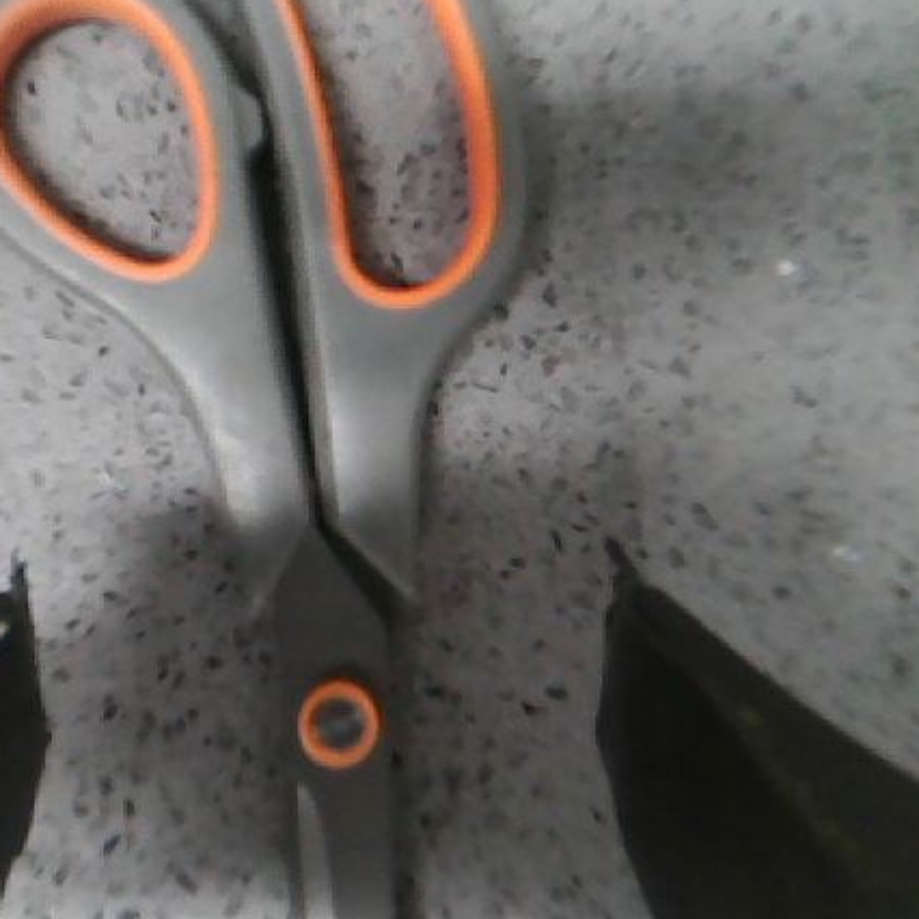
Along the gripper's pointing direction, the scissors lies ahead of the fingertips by 0.034 m.
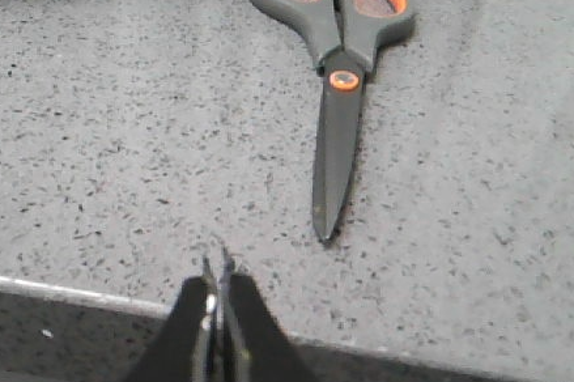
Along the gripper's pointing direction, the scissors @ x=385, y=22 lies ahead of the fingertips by 0.187 m.
